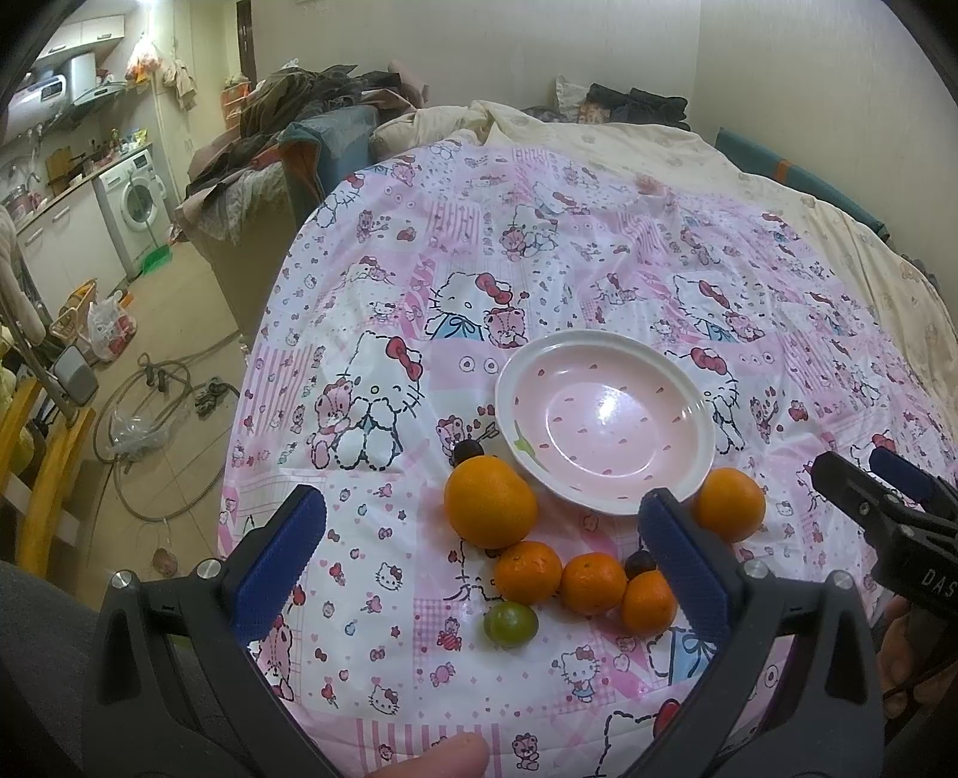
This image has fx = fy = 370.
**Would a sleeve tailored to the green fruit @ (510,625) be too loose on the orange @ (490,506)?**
no

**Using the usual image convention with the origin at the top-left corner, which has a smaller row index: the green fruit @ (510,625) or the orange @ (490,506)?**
the orange

